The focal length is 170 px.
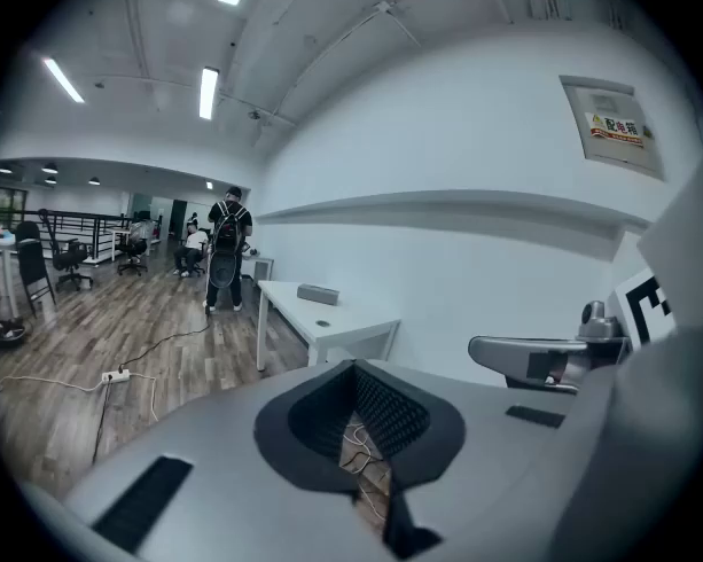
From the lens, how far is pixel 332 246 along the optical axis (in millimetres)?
1606

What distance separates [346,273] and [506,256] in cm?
108.7

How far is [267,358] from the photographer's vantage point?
5.018ft

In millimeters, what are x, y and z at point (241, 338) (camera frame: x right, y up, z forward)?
(-1224, -652, 1700)

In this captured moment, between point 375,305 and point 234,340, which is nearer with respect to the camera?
point 375,305

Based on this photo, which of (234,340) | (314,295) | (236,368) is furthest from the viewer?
(234,340)

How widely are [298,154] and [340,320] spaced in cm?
250.7

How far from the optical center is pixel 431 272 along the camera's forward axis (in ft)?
3.01

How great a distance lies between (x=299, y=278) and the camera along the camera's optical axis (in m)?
2.03

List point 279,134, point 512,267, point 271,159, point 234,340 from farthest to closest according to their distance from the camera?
point 271,159
point 279,134
point 234,340
point 512,267

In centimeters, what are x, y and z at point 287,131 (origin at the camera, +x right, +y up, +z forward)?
(-124.9, 289.8, 260.2)

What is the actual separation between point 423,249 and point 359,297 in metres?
0.59

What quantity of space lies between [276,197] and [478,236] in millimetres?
2815

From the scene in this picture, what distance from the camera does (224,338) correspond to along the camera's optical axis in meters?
1.59

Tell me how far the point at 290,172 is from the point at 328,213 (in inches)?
49.70

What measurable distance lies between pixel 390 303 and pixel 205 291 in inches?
125.41

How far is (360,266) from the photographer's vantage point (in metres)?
1.31

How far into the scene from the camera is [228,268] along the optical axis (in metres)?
1.99

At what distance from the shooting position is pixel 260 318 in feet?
4.12

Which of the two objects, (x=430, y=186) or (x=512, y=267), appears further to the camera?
(x=430, y=186)

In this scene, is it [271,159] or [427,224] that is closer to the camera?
[427,224]

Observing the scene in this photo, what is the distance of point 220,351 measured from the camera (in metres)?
1.39

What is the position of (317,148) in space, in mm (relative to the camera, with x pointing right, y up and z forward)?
(-413, 1585, 1745)
